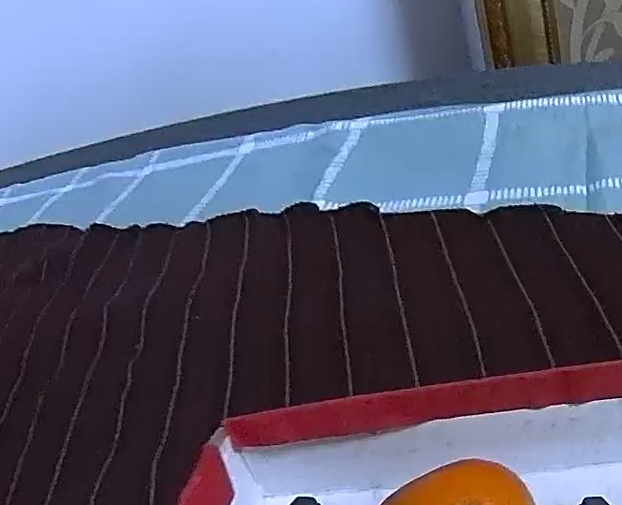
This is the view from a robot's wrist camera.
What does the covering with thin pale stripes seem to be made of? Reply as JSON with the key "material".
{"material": "fabric"}
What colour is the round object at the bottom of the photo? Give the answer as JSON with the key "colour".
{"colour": "orange"}
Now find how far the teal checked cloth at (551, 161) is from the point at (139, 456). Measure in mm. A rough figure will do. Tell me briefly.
Estimated: 260 mm.
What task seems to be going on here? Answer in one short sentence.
The gripper may be about to pick up something from the open container, but the photo doesn't make the task certain.
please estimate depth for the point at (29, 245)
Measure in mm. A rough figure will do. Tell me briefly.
Somewhere near 477 mm.
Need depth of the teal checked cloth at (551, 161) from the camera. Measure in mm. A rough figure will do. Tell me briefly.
Somewhere near 367 mm.
